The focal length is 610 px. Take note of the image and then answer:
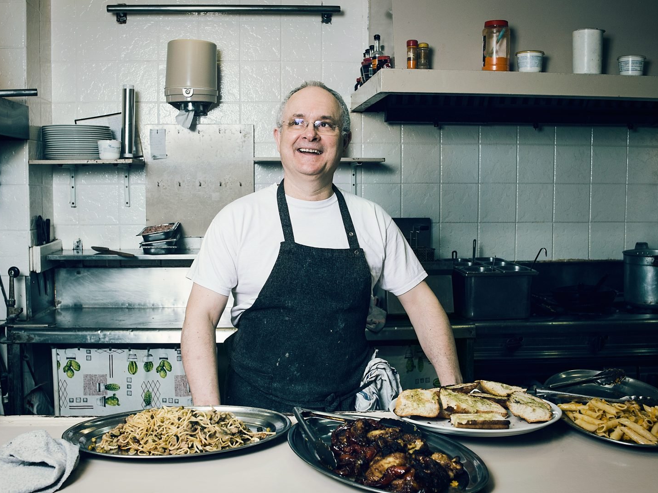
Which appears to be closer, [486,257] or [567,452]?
[567,452]

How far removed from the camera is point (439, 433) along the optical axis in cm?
133

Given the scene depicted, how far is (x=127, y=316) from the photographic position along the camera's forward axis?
328 centimetres

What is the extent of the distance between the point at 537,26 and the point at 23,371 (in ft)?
10.4

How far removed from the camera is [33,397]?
310 centimetres

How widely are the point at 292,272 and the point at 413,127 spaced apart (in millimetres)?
2004

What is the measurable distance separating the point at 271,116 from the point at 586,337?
6.92 ft

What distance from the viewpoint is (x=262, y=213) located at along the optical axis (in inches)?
79.5

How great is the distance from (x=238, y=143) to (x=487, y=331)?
1756 millimetres

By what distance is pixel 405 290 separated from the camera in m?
2.08

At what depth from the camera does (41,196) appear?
3374 mm

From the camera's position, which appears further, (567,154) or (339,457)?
(567,154)

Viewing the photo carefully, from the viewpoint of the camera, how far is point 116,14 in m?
3.51

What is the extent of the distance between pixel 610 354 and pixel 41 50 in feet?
11.3

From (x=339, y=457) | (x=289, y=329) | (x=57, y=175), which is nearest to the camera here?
(x=339, y=457)

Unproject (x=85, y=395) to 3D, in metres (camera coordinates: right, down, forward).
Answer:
(-1.22, 0.75, 3.04)

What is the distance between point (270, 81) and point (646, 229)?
2.52 meters

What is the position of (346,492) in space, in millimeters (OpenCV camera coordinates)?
(31, 438, 1091)

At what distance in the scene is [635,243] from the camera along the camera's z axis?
391 cm

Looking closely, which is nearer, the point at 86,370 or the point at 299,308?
the point at 299,308

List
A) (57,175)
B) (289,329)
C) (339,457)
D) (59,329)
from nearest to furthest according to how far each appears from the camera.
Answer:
(339,457), (289,329), (59,329), (57,175)

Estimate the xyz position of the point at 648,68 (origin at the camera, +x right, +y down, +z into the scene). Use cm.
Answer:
(170, -95, 330)

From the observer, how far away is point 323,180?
2041 mm
